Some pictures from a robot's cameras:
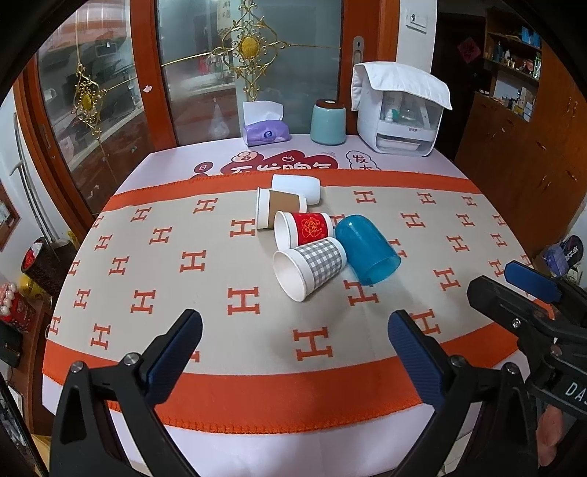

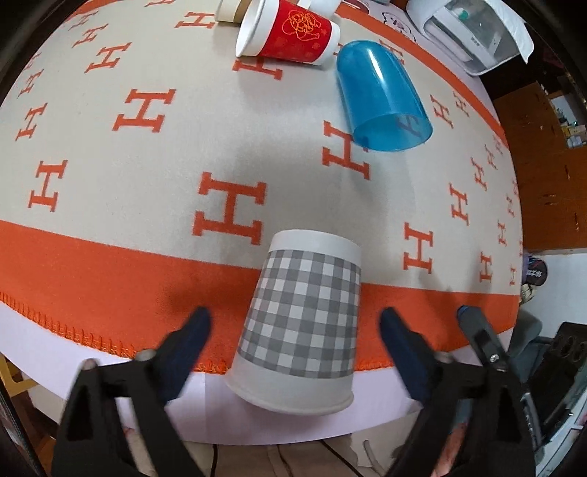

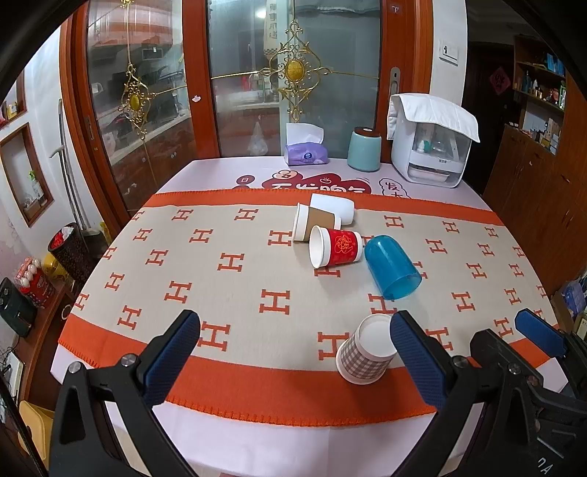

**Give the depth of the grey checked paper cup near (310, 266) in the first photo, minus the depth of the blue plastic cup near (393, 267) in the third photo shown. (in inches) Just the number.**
-1.7

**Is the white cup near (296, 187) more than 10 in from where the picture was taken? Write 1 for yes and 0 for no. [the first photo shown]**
1

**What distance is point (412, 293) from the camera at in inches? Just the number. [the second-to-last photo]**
7.5

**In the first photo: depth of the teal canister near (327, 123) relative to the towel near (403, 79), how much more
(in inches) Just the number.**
6.4

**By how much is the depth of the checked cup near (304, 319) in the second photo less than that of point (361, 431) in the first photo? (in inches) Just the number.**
4.0

